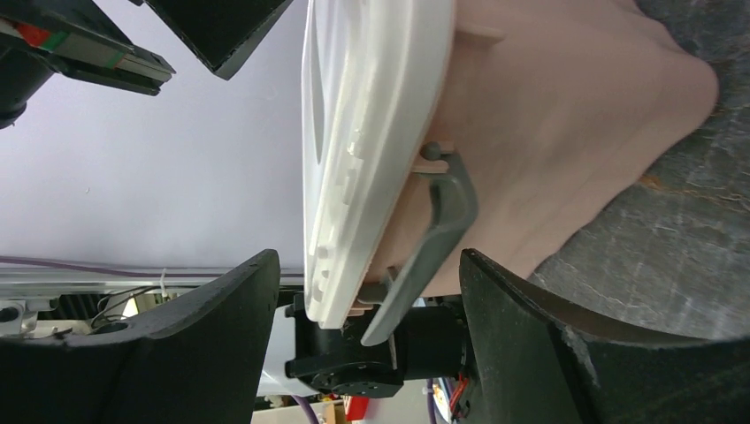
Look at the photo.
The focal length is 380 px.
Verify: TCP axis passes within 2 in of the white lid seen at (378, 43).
No.
